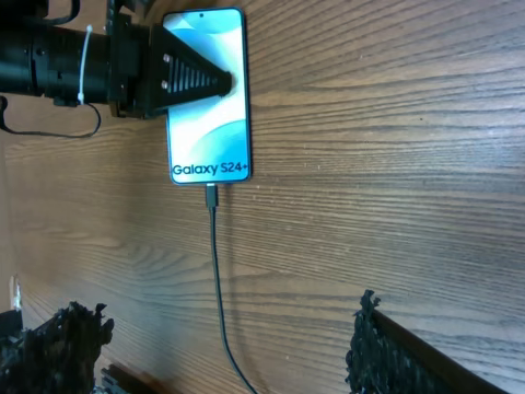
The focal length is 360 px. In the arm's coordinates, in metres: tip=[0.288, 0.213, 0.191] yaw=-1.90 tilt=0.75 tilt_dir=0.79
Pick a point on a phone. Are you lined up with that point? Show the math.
Phone: pixel (209, 120)
Going straight down, the gripper lands at: (414, 217)
Gap right in the picture ≈ -0.176 m
Gap up in the picture ≈ 0.073 m
Picture right, in the arm's axes = (cos(yaw), sin(yaw)) = (cos(-1.90), sin(-1.90)) = (-0.323, -0.946)
Picture up, in the arm's axes = (-sin(yaw), cos(yaw)) = (0.946, -0.323)
Move = gap right × picture right + gap up × picture up = -0.176 × (-0.323, -0.946) + 0.073 × (0.946, -0.323) = (0.126, 0.143) m
New position = tip + move = (0.288, 0.213) + (0.126, 0.143) = (0.414, 0.356) m
Distance to move = √(0.126² + 0.143²) = 0.191 m
Lined up (within 0.02 m)? 0.191 ≥ 0.02, so no
